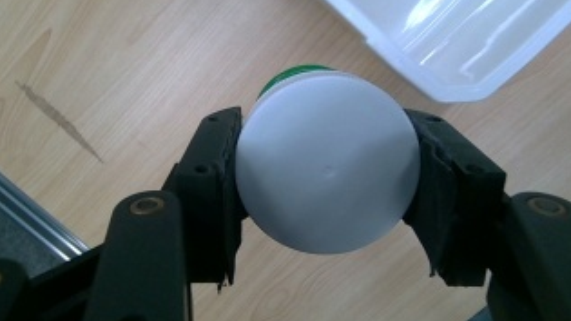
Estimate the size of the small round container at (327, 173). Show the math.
Physical size ~ 4.2 cm
Edges: (236, 161), (419, 161)
Size in the image = 419 - 236 = 183 px
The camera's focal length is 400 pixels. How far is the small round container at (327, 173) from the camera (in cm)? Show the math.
Distance = focal length * physical size / size in the image = 400 * 4.2 / 183 = 9.2 cm
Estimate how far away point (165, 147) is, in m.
0.311
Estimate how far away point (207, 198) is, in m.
0.076
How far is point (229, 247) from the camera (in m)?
0.082
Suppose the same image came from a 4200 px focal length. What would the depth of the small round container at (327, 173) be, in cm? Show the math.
Distance = focal length * physical size / size in the image = 4200 * 4.2 / 183 = 96.4 cm
